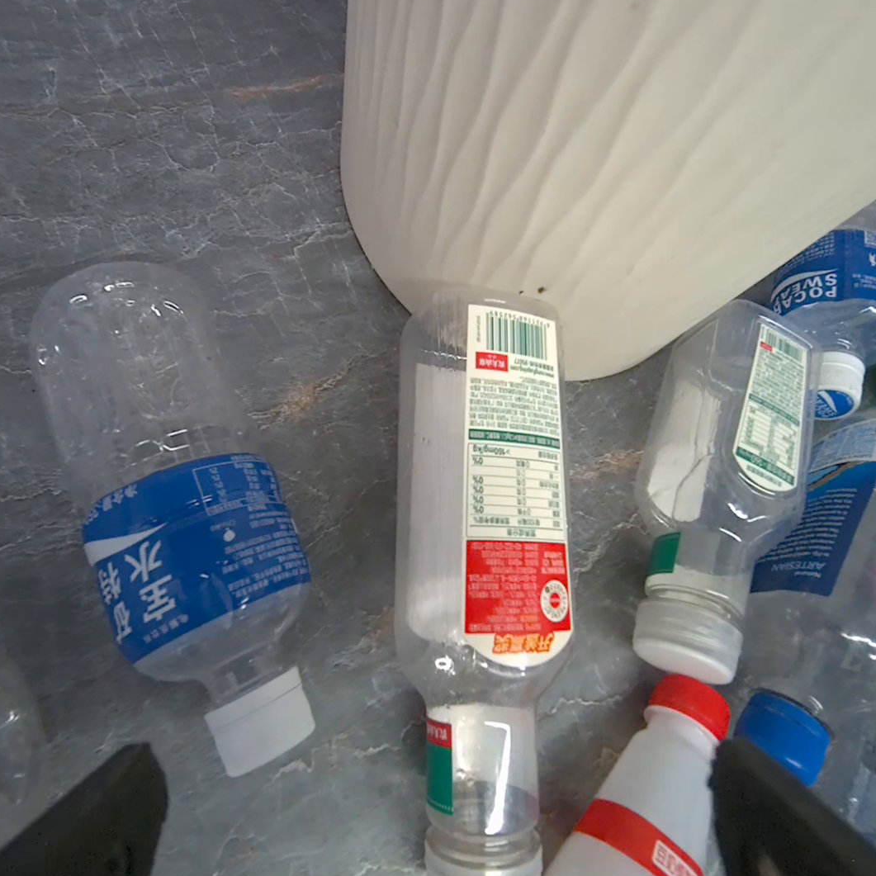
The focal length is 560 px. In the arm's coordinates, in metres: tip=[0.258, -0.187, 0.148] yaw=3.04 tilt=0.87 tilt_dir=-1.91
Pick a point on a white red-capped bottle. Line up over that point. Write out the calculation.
White red-capped bottle: at (642, 831)
Where the gripper would land: (325, 733)
Gap right in the picture ≈ 0.114 m
Gap up in the picture ≈ -0.031 m
Picture right, in the arm's axes = (cos(yaw), sin(yaw)) = (cos(3.04), sin(3.04)) = (-0.995, 0.101)
Picture up, in the arm's axes = (-sin(yaw), cos(yaw)) = (-0.101, -0.995)
Move = gap right × picture right + gap up × picture up = 0.114 × (-0.995, 0.101) + (-0.031) × (-0.101, -0.995) = (-0.110, 0.042) m
Target = tip + move = (0.258, -0.187) + (-0.110, 0.042) = (0.148, -0.145) m
Distance to move = √((-0.110)² + 0.042²) = 0.118 m
Already lined up (within 0.02 m)? 0.118 ≥ 0.02, so no
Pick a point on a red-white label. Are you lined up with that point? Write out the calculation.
Red-white label: at (487, 504)
Where the gripper would land: (325, 733)
Gap right in the picture ≈ 0.044 m
Gap up in the picture ≈ 0.071 m
Picture right, in the arm's axes = (cos(yaw), sin(yaw)) = (cos(3.04), sin(3.04)) = (-0.995, 0.101)
Picture up, in the arm's axes = (-sin(yaw), cos(yaw)) = (-0.101, -0.995)
Move = gap right × picture right + gap up × picture up = 0.044 × (-0.995, 0.101) + 0.071 × (-0.101, -0.995) = (-0.051, -0.066) m
Target = tip + move = (0.258, -0.187) + (-0.051, -0.066) = (0.207, -0.253) m
Distance to move = √((-0.051)² + (-0.066)²) = 0.083 m
Lined up (within 0.02 m)? 0.083 ≥ 0.02, so no
